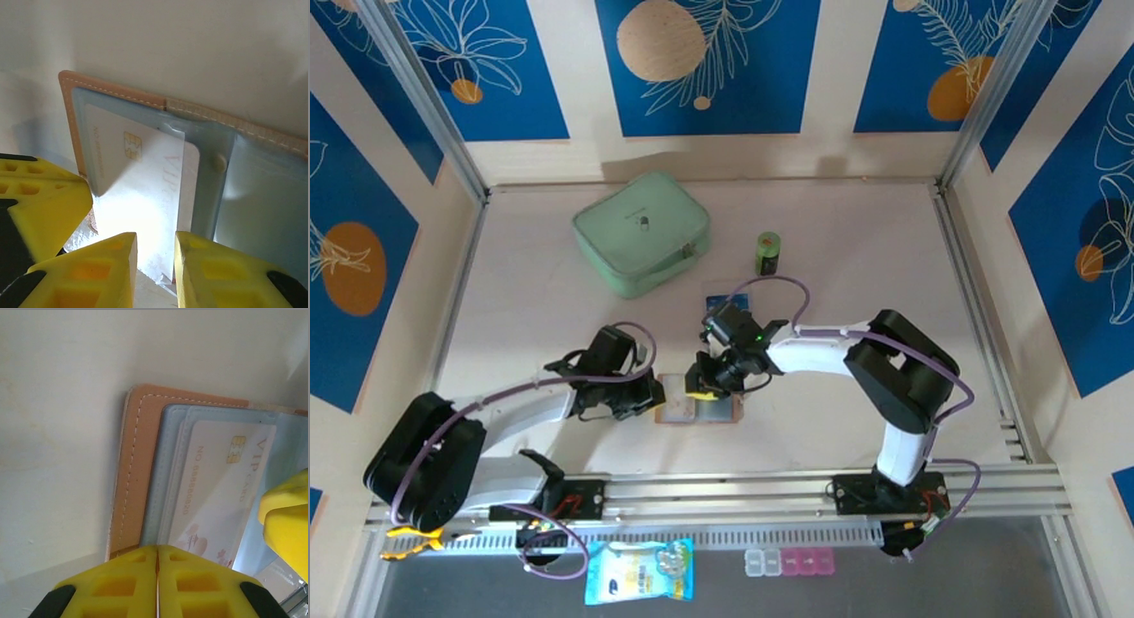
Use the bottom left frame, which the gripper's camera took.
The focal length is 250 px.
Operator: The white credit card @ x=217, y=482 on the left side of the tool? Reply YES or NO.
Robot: NO
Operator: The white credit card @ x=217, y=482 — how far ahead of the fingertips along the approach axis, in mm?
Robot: 20
